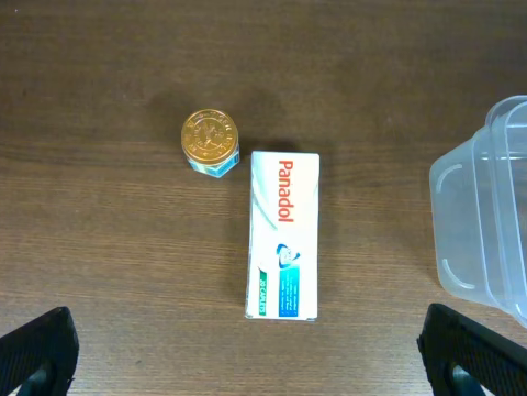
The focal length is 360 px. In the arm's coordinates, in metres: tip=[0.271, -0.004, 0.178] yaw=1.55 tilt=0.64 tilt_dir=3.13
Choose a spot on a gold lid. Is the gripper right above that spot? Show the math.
Gold lid: pixel (209, 133)
Where the gripper would land: (251, 289)
Offset right in the image ~ -0.030 m
Offset up in the image ~ 0.106 m
Image right, in the arm's axes = (cos(yaw), sin(yaw)) = (cos(1.55), sin(1.55)) = (0.021, 1.000)
Image up, in the arm's axes = (-sin(yaw), cos(yaw)) = (-1.000, 0.021)
Move = offset right * image right + offset up * image up = -0.030 * (0.021, 1.000) + 0.106 * (-1.000, 0.021) = (-0.107, -0.028) m
Goal = tip + move = (0.271, -0.004) + (-0.107, -0.028) = (0.164, -0.032) m
Length of the move = sqrt((-0.107)**2 + (-0.028)**2) = 0.111 m
Lined up (within 0.02 m)? 0.111 >= 0.02, so no
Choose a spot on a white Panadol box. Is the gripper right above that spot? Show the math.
White Panadol box: pixel (281, 285)
Where the gripper would land: (251, 289)
Offset right in the image ~ 0.022 m
Offset up in the image ~ 0.003 m
Image right, in the arm's axes = (cos(yaw), sin(yaw)) = (cos(1.55), sin(1.55)) = (0.021, 1.000)
Image up, in the arm's axes = (-sin(yaw), cos(yaw)) = (-1.000, 0.021)
Move = offset right * image right + offset up * image up = 0.022 * (0.021, 1.000) + 0.003 * (-1.000, 0.021) = (-0.003, 0.022) m
Goal = tip + move = (0.271, -0.004) + (-0.003, 0.022) = (0.268, 0.018) m
Length of the move = sqrt((-0.003)**2 + 0.022**2) = 0.022 m
Lined up (within 0.02 m)? 0.022 >= 0.02, so no
